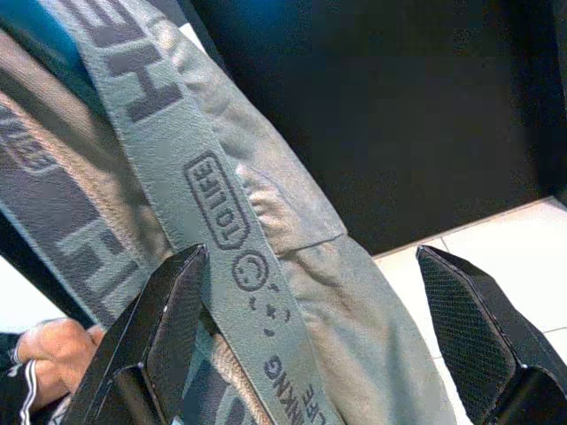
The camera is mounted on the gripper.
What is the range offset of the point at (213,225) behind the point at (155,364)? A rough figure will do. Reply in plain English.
The point at (213,225) sits 0.06m further back.

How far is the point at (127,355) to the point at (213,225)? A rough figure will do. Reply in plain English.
My estimate is 0.06m.

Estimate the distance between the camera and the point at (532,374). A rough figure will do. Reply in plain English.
Around 0.07m.

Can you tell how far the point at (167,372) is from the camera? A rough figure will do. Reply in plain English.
I'd say 0.08m.

